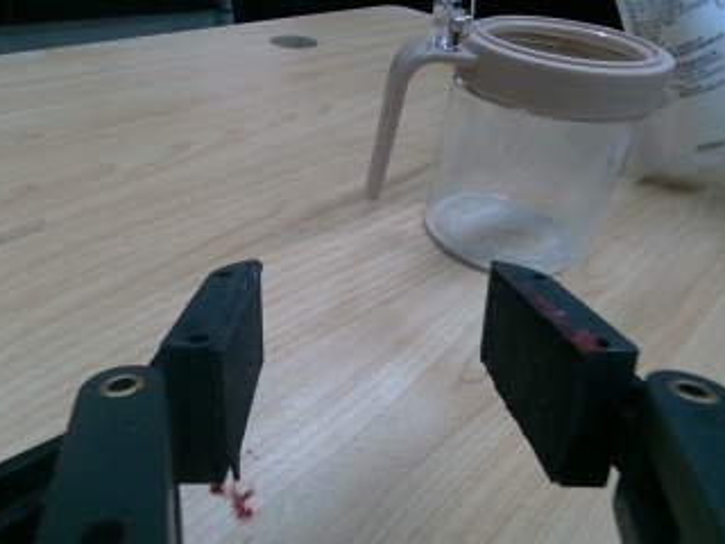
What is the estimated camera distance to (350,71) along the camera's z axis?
17.42 inches

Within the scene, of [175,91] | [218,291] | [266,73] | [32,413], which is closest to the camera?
[218,291]

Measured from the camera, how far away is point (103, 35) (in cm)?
146.1

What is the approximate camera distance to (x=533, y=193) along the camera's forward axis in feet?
0.671

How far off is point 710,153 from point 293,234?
0.236 m

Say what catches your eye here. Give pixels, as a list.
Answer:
- clear glass jar (529, 159)

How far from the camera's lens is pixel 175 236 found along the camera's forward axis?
0.225 m

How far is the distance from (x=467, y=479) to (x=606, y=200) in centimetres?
13.7

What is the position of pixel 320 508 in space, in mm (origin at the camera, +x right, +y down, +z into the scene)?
(-12, 66, 137)

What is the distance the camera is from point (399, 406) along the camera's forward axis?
0.547ft

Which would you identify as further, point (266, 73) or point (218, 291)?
point (266, 73)

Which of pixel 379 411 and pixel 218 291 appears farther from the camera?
pixel 379 411

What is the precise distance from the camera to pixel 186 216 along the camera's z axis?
0.239 meters

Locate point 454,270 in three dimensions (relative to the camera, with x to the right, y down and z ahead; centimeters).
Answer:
(4.1, 0.0, 22.9)

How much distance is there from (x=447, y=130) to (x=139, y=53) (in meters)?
0.344

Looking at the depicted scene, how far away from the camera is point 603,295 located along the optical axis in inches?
8.90

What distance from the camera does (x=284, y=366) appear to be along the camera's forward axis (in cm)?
17.4

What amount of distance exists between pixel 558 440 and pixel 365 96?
0.360m
